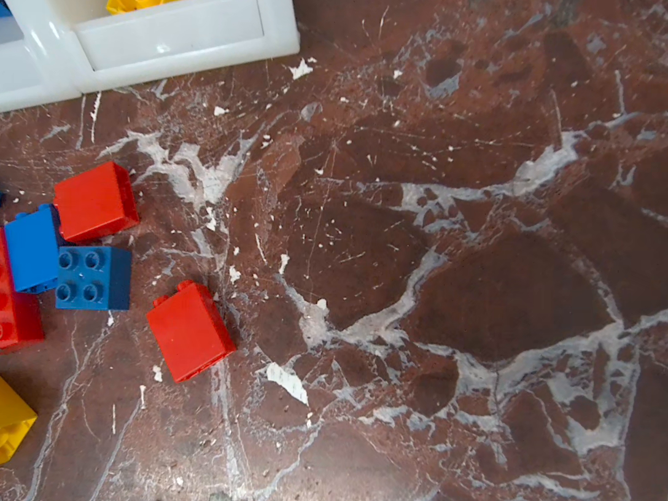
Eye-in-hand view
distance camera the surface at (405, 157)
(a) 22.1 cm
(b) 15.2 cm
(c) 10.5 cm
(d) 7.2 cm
a
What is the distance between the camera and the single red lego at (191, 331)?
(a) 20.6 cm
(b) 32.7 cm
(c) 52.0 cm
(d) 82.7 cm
a
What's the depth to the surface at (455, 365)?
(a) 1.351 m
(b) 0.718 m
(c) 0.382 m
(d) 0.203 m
d
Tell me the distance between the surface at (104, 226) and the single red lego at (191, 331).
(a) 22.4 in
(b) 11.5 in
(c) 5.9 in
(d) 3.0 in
d
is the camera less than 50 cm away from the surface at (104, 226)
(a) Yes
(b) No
a
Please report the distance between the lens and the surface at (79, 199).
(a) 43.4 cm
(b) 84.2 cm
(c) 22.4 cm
c
